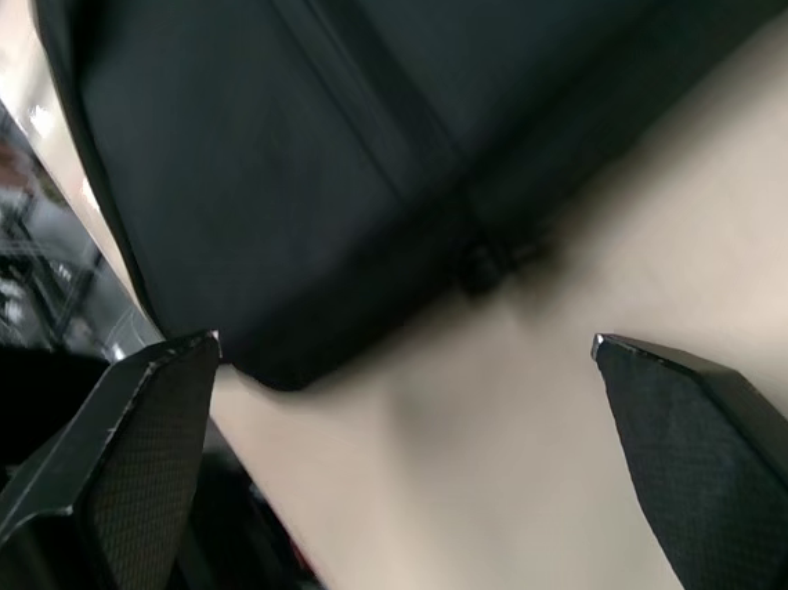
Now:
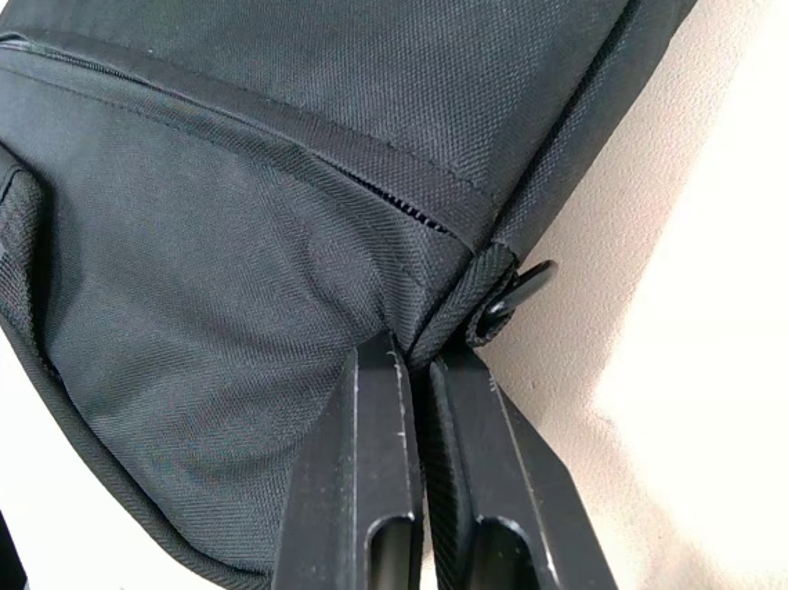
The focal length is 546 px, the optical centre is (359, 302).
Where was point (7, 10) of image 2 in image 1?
out of view
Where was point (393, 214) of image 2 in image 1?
moved
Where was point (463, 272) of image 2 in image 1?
moved
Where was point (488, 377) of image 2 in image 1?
on the gripper
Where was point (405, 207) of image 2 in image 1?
moved
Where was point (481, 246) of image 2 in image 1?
moved
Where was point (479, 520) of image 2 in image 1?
on the gripper
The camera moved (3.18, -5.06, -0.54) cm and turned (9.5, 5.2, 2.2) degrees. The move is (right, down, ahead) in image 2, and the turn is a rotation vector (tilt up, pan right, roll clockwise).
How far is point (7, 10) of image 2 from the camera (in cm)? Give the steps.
In image 1: out of view, so can't triangulate
Depth by eye ~ 22.7 cm
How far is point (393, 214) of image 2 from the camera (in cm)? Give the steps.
In image 1: it moved, so can't triangulate
Depth by eye ~ 9.0 cm
